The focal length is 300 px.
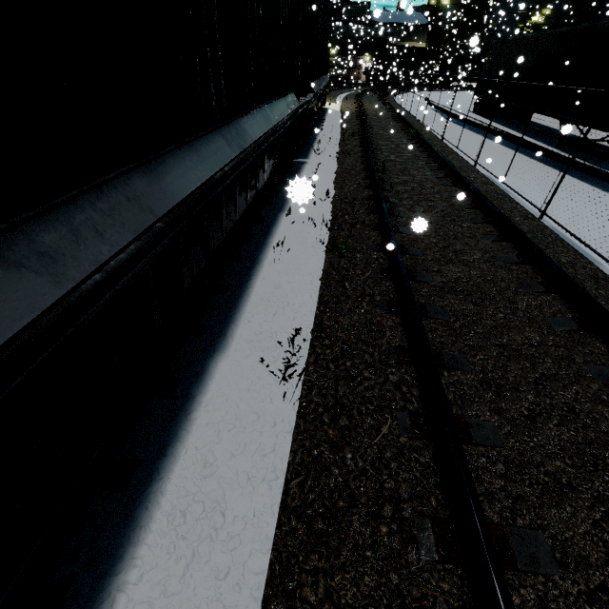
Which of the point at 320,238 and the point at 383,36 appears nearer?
the point at 320,238

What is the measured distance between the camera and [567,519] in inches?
76.4

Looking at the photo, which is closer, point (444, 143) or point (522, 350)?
point (522, 350)

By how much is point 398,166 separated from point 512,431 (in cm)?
789

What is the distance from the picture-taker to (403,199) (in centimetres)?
647

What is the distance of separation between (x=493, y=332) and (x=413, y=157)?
802 centimetres

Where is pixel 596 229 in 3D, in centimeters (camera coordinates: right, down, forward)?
(575, -147, 600)

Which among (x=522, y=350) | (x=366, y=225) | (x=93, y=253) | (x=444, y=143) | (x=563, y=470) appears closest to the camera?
(x=93, y=253)

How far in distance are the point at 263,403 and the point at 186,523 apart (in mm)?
928

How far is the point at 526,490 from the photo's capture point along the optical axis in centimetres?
206

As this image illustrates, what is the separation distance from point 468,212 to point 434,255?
7.18 feet

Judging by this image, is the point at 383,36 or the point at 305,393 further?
the point at 383,36

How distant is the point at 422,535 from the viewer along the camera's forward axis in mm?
1814

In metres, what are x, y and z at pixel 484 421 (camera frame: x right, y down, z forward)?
(1.45, 0.94, 2.45)

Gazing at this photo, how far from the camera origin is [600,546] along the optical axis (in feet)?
6.02

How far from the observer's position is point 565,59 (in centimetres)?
1166

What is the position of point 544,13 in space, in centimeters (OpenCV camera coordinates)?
(3763, -4553, 4769)

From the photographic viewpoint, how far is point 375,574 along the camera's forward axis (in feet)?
5.58

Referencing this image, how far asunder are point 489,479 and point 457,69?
60.8m

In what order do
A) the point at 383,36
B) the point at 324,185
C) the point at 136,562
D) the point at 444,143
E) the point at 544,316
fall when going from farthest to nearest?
1. the point at 383,36
2. the point at 444,143
3. the point at 324,185
4. the point at 544,316
5. the point at 136,562

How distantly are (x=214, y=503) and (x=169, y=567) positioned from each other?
36 cm

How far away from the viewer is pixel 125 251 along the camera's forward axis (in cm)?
145

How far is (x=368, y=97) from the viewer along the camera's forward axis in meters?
26.2
